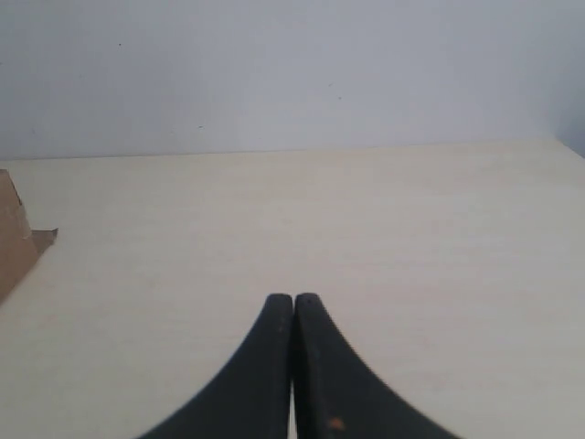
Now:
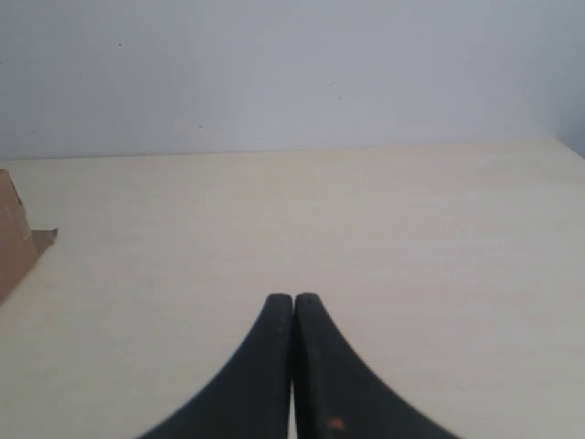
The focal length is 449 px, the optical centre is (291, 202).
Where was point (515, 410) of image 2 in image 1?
[515, 410]
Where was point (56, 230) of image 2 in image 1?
[56, 230]
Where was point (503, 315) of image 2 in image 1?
[502, 315]
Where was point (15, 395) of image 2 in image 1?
[14, 395]
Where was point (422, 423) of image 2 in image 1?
on the gripper
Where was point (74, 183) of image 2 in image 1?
[74, 183]
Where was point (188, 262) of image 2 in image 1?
[188, 262]
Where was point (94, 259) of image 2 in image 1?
[94, 259]
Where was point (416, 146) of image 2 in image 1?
[416, 146]
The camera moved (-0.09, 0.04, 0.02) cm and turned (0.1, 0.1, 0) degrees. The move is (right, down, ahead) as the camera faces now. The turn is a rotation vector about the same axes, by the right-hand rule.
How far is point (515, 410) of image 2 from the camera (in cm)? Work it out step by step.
Match in image 1: (515, 410)
Lens distortion: small
With the camera's turn undone = (515, 410) rotated by (-0.1, -0.1, 0) degrees = (514, 411)
Disparity in x = 514 - 515 = -1 px, too small to triangulate
Estimated depth ≈ 31.2 cm
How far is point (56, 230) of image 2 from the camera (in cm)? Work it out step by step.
Match in image 1: (56, 230)
Lens distortion: small
With the camera's turn undone = (56, 230) rotated by (-0.1, -0.1, 0) degrees = (55, 231)
Disparity in x = 55 - 56 = -1 px, too small to triangulate
Estimated depth ≈ 50.8 cm
